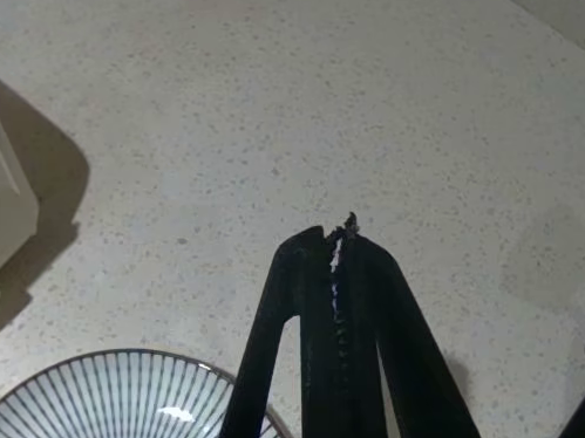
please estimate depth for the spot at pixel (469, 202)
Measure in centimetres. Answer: 50.0 cm.
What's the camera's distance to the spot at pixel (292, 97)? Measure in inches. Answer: 20.4 in.
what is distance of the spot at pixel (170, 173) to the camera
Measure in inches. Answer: 18.9 in.
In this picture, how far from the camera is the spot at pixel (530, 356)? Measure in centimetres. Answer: 45.5 cm.
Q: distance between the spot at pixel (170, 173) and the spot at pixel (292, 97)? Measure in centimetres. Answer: 10.1 cm.
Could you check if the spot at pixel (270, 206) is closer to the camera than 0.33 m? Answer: No.
